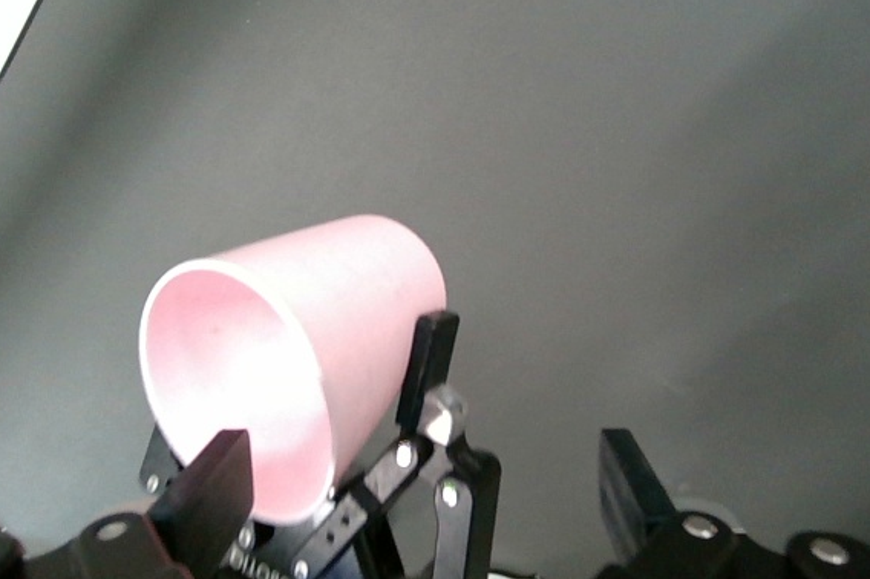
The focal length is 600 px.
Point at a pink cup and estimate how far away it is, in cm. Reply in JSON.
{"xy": [276, 337], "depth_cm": 21.2}
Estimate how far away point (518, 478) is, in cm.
79.4
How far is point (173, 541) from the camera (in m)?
0.113
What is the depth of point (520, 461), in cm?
78.4
